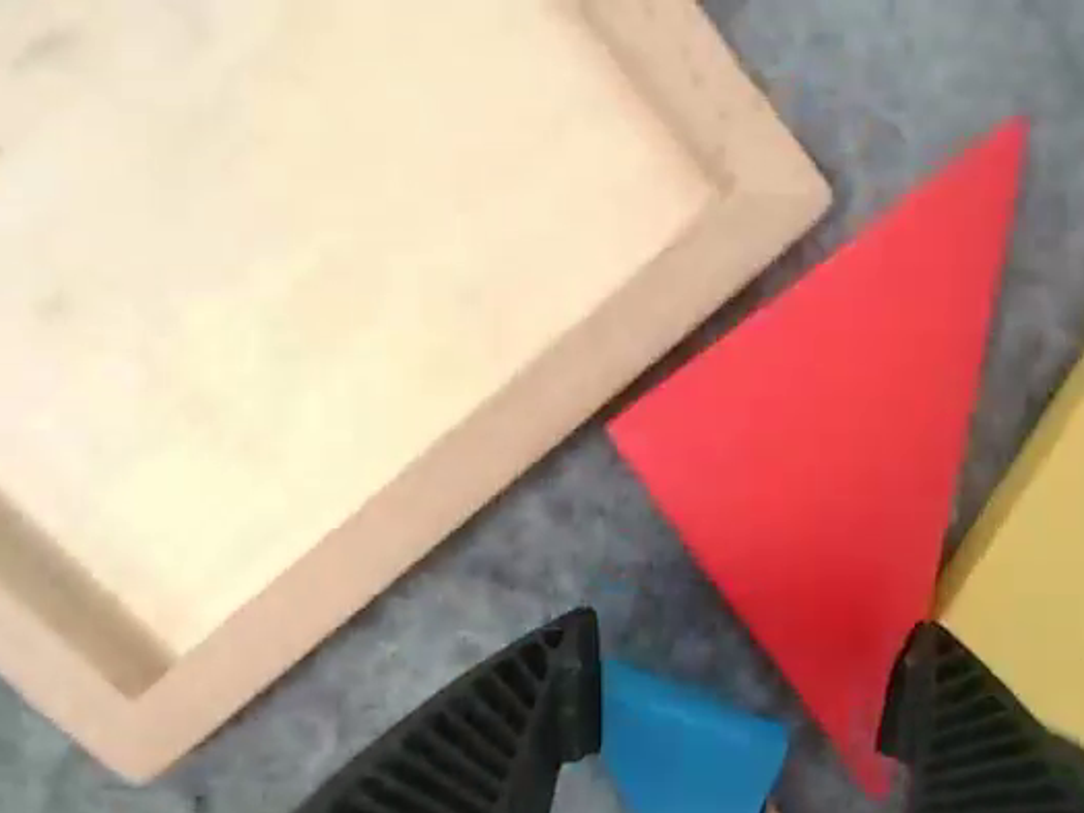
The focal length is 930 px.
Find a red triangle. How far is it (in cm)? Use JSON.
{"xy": [800, 454], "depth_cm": 12.6}
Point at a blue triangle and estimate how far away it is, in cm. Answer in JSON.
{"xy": [694, 764], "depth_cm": 13.2}
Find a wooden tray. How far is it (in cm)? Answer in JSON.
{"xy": [331, 256], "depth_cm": 12.1}
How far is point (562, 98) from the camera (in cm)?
11.9
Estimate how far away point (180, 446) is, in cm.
12.3
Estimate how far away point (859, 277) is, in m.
0.12
